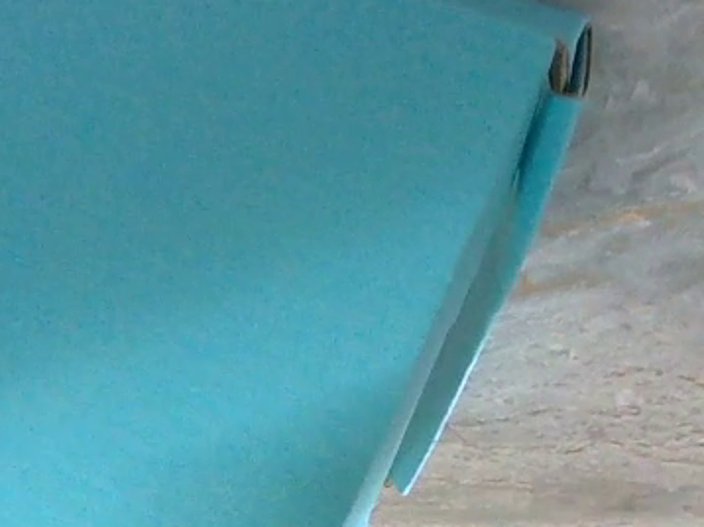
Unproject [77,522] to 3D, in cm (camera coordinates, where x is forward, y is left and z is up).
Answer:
(12.2, 4.6, -4.3)

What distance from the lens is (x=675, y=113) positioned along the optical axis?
155 millimetres

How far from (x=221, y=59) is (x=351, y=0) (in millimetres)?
24

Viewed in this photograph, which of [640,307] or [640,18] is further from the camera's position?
[640,307]

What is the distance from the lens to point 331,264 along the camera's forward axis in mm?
123

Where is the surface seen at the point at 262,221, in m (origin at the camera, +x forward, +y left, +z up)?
(0.125, 0.015, 0.007)

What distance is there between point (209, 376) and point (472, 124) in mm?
58

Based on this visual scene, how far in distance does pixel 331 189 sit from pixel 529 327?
0.096 metres

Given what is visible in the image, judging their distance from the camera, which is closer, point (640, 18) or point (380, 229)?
point (380, 229)

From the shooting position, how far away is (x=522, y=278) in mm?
194

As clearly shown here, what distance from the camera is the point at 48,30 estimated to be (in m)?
0.135

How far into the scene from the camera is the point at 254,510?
11.9 cm

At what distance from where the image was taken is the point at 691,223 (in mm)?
168

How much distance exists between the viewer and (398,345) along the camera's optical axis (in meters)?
0.120

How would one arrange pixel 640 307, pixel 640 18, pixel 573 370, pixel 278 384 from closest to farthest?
pixel 278 384
pixel 640 18
pixel 640 307
pixel 573 370

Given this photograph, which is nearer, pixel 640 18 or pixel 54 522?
pixel 54 522

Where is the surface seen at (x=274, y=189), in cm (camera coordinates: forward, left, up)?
(12.6, 1.3, 1.2)

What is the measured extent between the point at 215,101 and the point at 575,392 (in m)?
0.131

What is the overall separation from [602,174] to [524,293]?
0.130ft

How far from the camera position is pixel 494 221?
133mm

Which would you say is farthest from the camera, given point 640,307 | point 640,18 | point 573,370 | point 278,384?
point 573,370

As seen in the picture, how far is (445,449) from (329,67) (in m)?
0.155

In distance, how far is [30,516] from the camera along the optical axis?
0.405 feet
